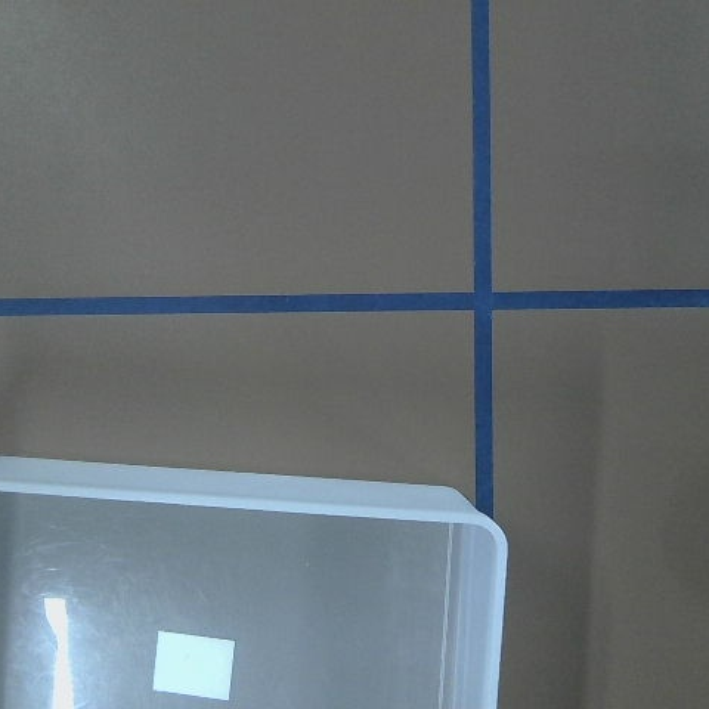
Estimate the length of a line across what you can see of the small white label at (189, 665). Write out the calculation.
Actual span: about 4.5 cm
Endpoints: (156, 661), (232, 671)
Apparent span = sqrt((232 - 156)^2 + (671 - 661)^2) = 77 px
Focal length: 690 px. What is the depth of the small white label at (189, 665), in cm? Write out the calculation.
Distance = focal length * actual span / apparent span = 690 * 4.5 / 77 = 40.3 cm
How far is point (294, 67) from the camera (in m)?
0.391
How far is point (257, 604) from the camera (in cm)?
39.5
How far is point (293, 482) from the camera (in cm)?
37.1
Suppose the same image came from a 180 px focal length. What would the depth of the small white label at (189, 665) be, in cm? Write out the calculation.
Distance = focal length * actual span / apparent span = 180 * 4.5 / 77 = 10.5 cm
